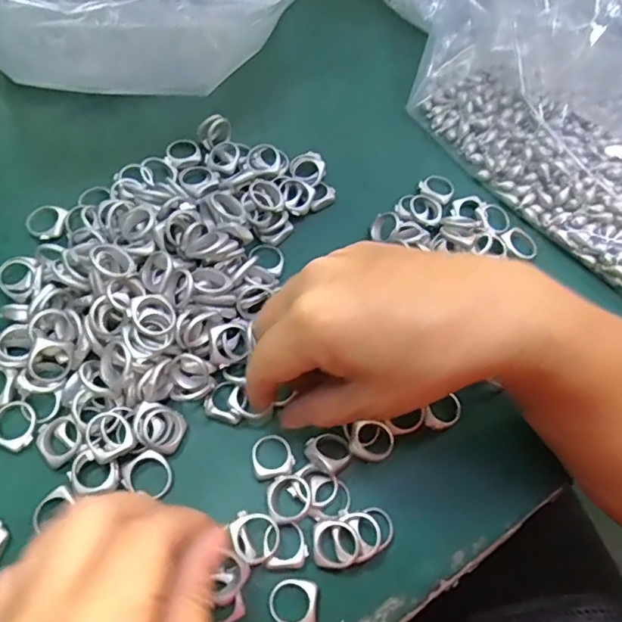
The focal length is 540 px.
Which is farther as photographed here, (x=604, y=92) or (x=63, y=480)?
(x=604, y=92)

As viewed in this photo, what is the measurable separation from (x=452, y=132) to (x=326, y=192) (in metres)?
0.10

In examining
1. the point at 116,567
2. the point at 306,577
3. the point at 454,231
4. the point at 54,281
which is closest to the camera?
the point at 116,567

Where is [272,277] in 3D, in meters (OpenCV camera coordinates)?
(-0.022, -0.019, 0.307)

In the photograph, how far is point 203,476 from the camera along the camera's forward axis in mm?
268

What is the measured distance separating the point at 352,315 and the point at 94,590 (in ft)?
0.41

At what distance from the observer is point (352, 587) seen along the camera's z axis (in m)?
0.25

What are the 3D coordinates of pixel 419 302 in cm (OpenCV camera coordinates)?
(4.0, -0.3, 19.8)

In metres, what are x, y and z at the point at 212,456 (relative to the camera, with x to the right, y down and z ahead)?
(-0.050, 0.074, 0.272)

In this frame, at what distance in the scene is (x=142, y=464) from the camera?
26.4 centimetres

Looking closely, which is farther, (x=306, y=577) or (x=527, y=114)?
(x=527, y=114)

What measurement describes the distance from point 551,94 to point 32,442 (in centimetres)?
37.9

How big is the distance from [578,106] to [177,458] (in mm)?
340

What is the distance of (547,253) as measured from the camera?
1.106 ft

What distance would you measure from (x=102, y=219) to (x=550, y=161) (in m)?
0.28

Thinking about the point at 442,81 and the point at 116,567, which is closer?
the point at 116,567

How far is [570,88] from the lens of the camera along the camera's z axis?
14.36 inches

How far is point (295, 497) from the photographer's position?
26.1 centimetres

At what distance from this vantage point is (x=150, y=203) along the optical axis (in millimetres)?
307

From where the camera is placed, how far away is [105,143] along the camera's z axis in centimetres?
34.9

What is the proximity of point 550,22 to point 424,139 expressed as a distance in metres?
0.10

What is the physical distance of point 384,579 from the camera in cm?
25.4

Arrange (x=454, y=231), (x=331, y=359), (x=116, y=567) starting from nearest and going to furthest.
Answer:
(x=116, y=567) < (x=331, y=359) < (x=454, y=231)
